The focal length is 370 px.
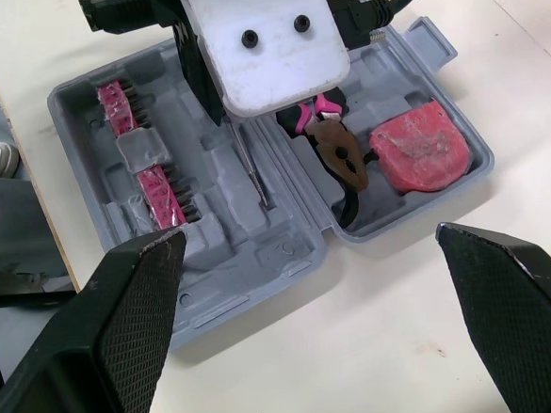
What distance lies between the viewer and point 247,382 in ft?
0.69

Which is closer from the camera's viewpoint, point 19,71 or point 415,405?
point 415,405

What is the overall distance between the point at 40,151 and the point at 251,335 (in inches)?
7.93

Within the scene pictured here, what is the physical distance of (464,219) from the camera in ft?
0.78

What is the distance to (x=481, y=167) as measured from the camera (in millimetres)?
233

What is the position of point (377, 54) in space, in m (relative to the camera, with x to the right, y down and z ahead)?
(0.078, -0.117, 0.279)

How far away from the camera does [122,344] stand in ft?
0.20

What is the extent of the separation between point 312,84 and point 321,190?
0.11m

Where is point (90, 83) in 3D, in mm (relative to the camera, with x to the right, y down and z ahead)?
(-133, -89, 262)

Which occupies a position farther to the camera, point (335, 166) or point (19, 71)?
point (19, 71)

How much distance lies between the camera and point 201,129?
25.9 cm

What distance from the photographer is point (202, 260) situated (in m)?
0.22

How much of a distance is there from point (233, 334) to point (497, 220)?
0.18 m

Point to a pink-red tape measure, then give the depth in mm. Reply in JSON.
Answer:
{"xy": [418, 155], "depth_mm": 236}

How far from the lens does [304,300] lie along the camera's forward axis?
0.22 m

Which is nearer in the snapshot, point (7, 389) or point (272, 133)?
point (7, 389)

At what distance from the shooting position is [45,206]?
0.25 m

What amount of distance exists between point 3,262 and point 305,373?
32.4 cm
